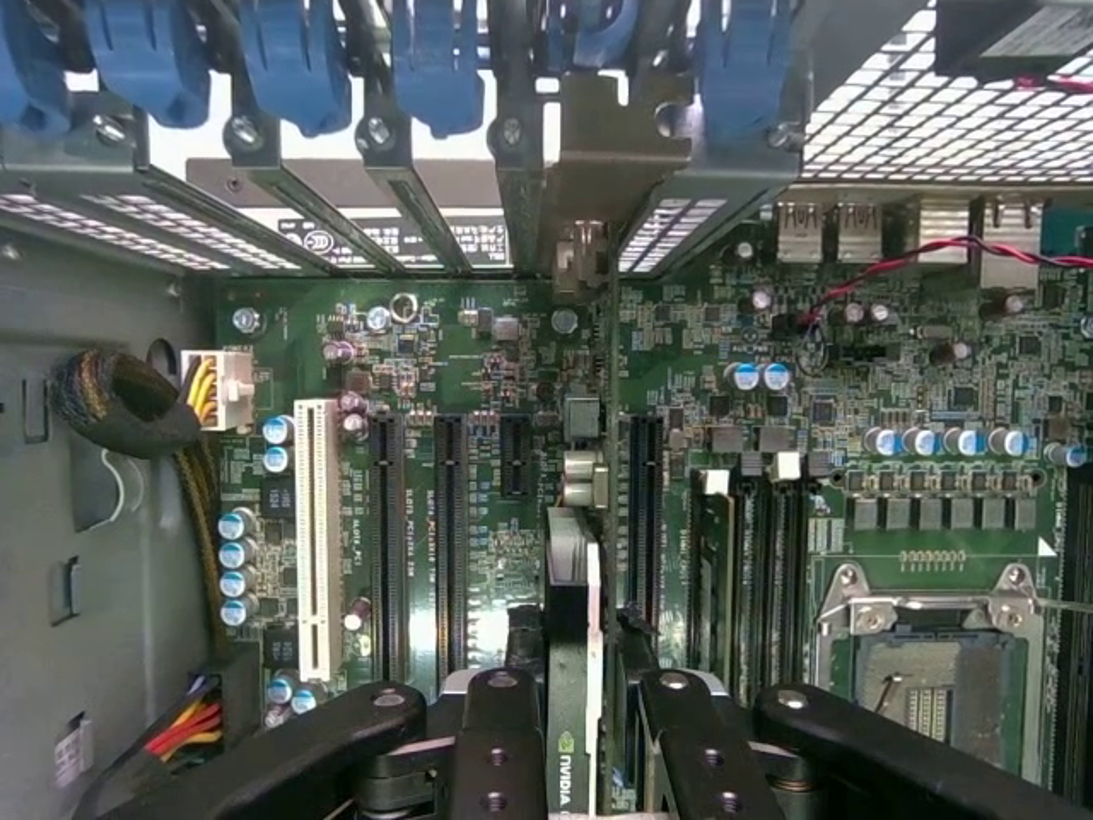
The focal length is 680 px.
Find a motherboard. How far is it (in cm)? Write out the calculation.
Pixel: (829, 511)
Endpoints: (224, 463), (1065, 526)
Size in the image = sqrt((1065 - 224)^2 + (526 - 463)^2) = 843 px
Actual size: about 27.4 cm
Distance = focal length * actual size / size in the image = 680 * 27.4 / 843 = 22.1 cm
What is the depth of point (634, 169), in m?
0.11
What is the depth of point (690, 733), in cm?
9.0
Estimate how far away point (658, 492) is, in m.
0.21
